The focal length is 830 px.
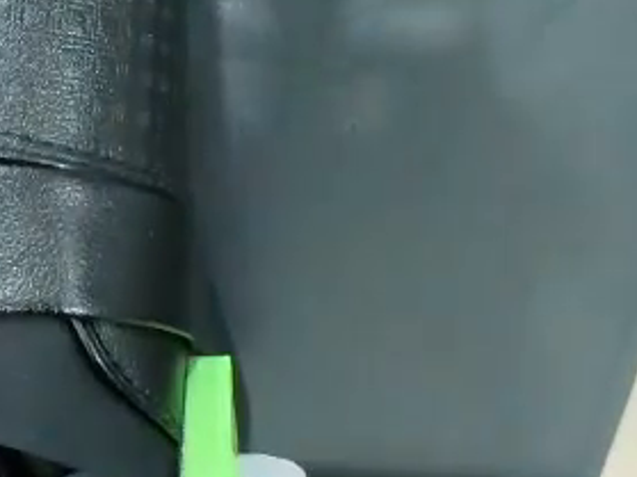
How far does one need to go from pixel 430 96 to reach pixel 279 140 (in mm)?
43

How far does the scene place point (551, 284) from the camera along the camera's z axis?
0.802 ft

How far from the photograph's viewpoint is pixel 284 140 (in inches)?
8.84

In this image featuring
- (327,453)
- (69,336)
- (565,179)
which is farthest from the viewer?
(327,453)

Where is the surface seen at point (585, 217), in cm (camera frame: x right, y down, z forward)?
(7.9, -0.5, 23.7)

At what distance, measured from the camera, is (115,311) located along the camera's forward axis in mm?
112

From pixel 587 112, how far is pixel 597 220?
0.107ft

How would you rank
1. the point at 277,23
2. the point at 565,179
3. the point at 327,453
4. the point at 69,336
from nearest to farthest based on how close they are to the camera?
the point at 69,336 < the point at 277,23 < the point at 565,179 < the point at 327,453

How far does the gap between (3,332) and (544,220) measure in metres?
0.17

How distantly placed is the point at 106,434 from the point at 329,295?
0.13 m

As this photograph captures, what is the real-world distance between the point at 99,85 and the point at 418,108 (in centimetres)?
12.5

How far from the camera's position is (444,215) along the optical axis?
0.770ft

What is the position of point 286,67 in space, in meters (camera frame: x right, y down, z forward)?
(-0.008, -0.045, 0.217)

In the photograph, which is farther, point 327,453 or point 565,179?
point 327,453

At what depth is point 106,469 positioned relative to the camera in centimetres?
11.1

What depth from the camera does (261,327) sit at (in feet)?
0.80

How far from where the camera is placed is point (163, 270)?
0.12 metres

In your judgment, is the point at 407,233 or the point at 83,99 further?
the point at 407,233

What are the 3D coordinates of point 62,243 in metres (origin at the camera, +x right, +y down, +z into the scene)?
(-0.034, 0.001, 0.107)

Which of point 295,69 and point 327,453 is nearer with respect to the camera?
point 295,69

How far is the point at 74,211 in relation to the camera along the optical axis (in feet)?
0.36

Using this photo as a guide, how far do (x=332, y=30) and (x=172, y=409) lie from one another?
12.4 cm

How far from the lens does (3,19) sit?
104 millimetres
